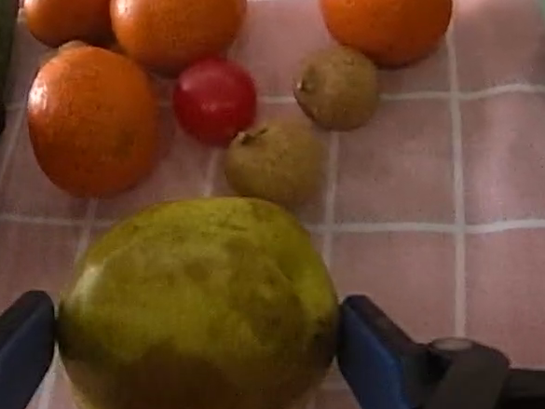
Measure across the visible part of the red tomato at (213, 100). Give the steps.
True size ≈ 2.7 cm
Edges: (181, 127), (249, 73)
Size in pixels = √((249 − 181)² + (127 − 73)²) = 87 px
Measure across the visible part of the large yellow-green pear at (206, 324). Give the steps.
True size ≈ 5.3 cm
Edges: (71, 388), (326, 268)
Size in pixels = √((326 − 71)² + (388 − 268)²) = 282 px
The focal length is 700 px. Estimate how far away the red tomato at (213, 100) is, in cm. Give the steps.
Depth = focal length × true size / size in pixels = 700 × 2.7 / 87 = 21.7 cm
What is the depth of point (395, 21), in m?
0.202
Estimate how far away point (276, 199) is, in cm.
19.8
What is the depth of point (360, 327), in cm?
11.8
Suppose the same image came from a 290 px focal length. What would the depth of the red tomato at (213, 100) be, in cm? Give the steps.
Depth = focal length × true size / size in pixels = 290 × 2.7 / 87 = 9.0 cm
